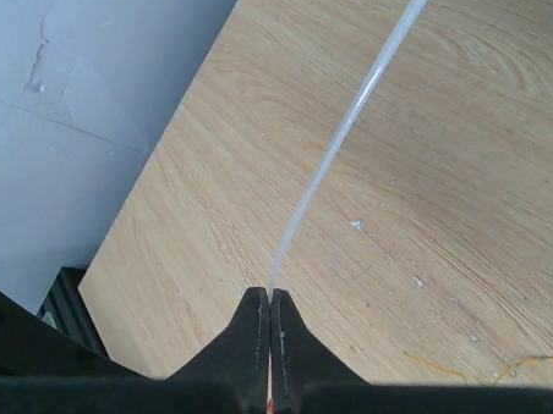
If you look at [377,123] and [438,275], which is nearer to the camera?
[438,275]

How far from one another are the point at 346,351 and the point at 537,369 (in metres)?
0.131

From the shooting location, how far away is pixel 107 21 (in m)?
0.540

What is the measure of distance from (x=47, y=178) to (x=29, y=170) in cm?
2.3

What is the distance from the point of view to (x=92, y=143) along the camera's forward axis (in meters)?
0.609

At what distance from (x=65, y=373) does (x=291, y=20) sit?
403 mm

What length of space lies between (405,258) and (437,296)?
3.6cm

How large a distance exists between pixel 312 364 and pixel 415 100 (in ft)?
1.024

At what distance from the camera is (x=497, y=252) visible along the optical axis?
0.298 m

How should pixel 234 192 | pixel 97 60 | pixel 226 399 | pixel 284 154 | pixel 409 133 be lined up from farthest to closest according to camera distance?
1. pixel 97 60
2. pixel 234 192
3. pixel 284 154
4. pixel 409 133
5. pixel 226 399

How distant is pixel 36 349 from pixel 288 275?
0.895ft

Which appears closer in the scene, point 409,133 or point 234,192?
point 409,133

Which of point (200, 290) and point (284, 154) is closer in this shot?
point (284, 154)

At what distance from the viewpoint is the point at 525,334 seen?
277 millimetres

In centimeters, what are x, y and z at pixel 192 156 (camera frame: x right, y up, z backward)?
(-9.1, 5.4, -53.2)

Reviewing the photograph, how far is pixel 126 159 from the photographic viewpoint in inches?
25.50

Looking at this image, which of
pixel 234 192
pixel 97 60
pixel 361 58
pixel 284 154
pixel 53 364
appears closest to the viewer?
pixel 53 364

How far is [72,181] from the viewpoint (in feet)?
2.044

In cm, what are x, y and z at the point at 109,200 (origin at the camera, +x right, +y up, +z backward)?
(-23.1, 0.8, -67.0)

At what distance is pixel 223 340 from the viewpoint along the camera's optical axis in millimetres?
98

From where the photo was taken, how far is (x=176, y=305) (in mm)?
495

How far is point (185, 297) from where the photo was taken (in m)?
0.489

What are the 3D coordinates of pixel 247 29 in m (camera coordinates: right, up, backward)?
(-0.030, 0.184, -0.513)
